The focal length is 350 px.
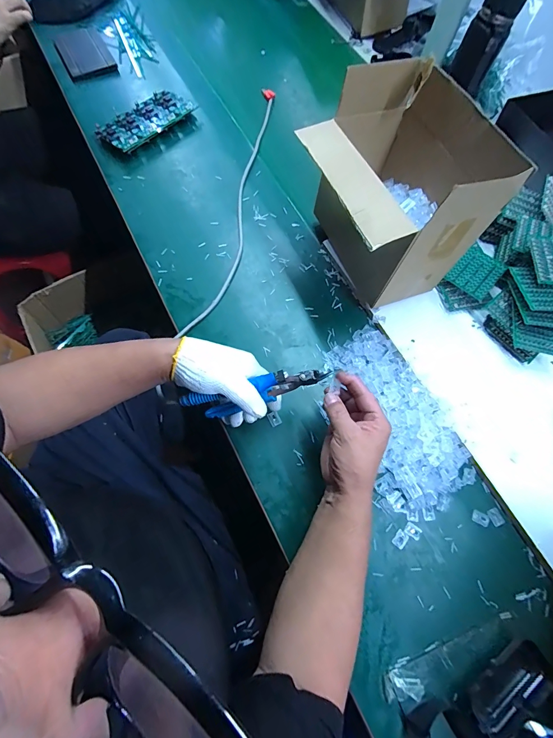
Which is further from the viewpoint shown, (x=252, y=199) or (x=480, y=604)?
(x=252, y=199)

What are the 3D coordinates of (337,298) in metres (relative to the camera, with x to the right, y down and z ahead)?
(0.105, -0.121, 0.602)

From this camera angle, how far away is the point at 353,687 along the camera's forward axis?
411 millimetres

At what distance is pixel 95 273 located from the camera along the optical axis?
1005mm

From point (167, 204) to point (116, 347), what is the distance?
0.377 m

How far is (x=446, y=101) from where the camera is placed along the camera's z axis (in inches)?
19.00

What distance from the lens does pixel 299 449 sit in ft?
1.657

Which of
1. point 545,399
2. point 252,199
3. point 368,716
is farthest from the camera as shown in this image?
point 252,199

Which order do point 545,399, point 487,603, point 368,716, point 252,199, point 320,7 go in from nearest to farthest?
point 368,716 → point 487,603 → point 545,399 → point 252,199 → point 320,7

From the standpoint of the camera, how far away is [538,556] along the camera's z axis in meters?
0.468

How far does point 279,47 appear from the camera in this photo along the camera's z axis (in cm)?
110.3

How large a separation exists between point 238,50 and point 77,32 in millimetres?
505

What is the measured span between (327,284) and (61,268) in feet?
2.608

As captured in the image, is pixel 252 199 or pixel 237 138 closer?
pixel 252 199

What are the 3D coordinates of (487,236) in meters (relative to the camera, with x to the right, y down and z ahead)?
(0.392, -0.246, 0.648)

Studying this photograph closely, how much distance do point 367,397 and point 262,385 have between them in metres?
0.130

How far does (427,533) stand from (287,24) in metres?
1.460

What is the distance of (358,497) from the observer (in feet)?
1.311

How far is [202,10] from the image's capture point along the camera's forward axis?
1.094m

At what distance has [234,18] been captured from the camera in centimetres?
109.6

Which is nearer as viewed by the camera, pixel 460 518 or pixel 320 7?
pixel 460 518

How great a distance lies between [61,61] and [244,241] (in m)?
0.639

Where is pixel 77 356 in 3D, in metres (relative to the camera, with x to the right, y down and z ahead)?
(-0.232, -0.014, 0.407)
